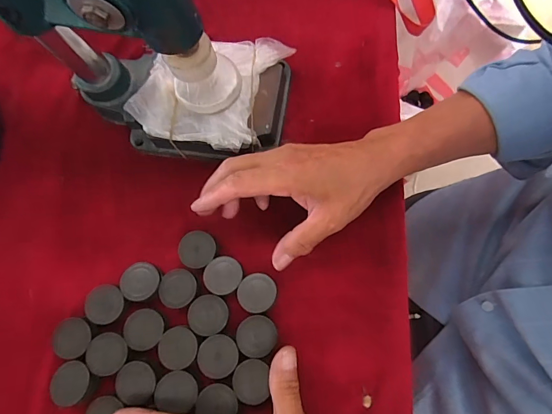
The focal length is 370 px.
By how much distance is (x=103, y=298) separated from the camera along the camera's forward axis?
1.128 ft

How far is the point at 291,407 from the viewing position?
0.284 meters

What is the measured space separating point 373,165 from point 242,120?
5.10 inches

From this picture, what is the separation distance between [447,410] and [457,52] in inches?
26.94

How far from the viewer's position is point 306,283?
32.7cm

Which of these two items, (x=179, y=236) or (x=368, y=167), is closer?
(x=368, y=167)

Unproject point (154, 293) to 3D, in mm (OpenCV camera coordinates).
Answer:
(-103, 74, 339)

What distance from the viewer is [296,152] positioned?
29.9 cm

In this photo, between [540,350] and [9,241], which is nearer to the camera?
[540,350]

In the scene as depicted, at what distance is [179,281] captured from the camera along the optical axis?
33.8 cm

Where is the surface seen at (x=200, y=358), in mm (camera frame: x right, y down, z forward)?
(-59, 123, 317)

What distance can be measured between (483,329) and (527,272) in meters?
0.074

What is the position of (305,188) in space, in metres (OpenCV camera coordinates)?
(0.024, -0.015, 0.286)

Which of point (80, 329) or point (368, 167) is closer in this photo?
point (368, 167)

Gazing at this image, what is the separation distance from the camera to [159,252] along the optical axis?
0.351 meters

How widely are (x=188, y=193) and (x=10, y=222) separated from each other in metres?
0.167

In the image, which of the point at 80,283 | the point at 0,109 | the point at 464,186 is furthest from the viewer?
the point at 464,186

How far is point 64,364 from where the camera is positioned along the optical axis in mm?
335

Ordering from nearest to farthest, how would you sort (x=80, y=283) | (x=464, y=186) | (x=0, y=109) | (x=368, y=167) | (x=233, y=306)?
(x=368, y=167)
(x=233, y=306)
(x=80, y=283)
(x=0, y=109)
(x=464, y=186)

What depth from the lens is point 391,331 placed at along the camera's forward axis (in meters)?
0.310

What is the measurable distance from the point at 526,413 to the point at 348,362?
20.6cm

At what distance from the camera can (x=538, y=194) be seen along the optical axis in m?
0.419

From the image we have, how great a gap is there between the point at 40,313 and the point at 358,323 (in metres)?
0.277
